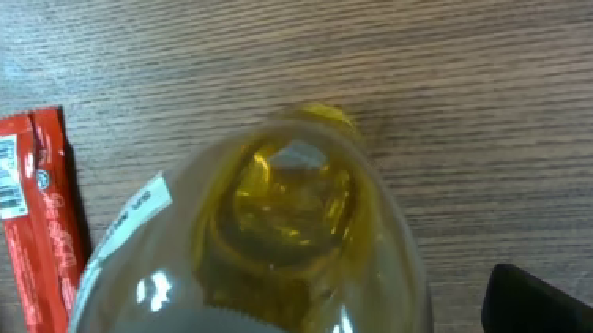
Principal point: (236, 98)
(1) how far is the slim red packet from the camera along each axis (x right, y up, z backward)? give three numbers in cm.
Solution: (-8.4, -1.6, -20.4)
